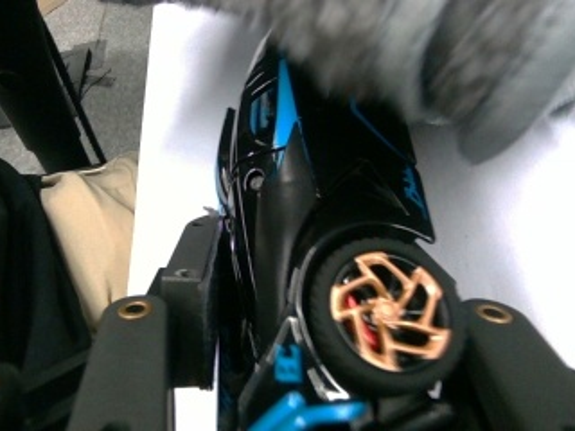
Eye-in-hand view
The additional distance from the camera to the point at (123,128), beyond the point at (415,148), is 0.907 m.
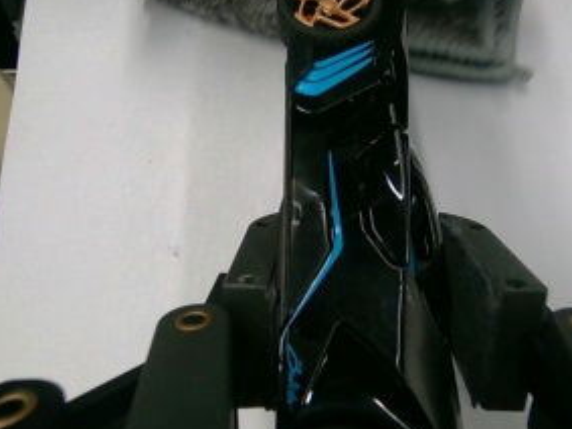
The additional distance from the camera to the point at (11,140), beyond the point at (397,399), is 0.100 m.
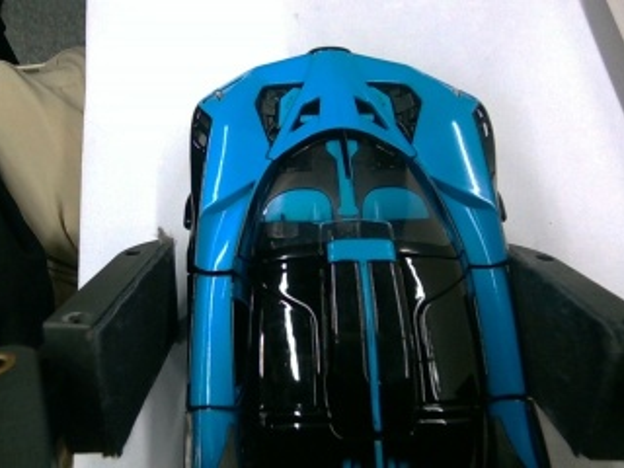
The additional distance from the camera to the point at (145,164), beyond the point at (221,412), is 0.050 m.
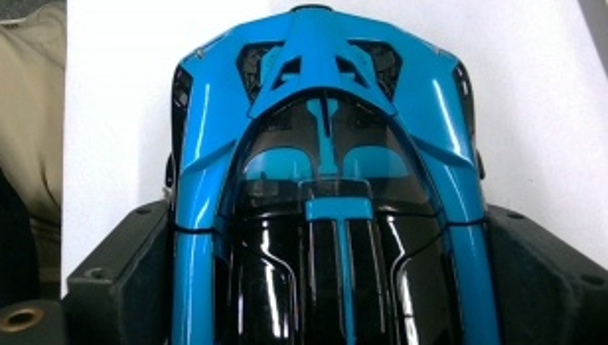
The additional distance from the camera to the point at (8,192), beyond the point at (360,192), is 0.127 m.
